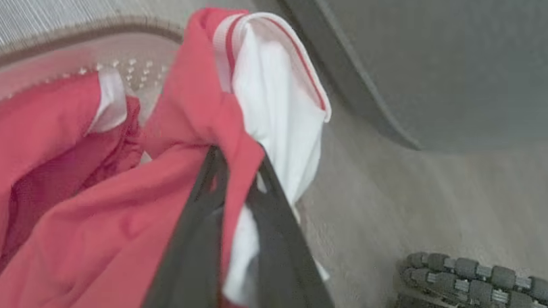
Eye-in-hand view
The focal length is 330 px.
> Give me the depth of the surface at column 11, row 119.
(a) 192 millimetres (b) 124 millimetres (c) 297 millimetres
(a)
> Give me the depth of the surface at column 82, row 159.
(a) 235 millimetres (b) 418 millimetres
(a)
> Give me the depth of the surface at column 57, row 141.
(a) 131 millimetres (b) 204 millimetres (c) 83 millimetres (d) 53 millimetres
(b)
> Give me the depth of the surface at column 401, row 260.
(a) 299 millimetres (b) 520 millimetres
(b)
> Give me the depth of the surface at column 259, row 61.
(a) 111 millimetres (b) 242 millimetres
(a)
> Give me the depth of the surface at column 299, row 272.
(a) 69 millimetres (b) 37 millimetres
(a)
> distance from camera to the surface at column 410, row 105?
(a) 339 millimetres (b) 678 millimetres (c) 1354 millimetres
(a)
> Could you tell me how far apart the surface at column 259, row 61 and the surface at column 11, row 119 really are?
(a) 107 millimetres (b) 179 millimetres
(b)
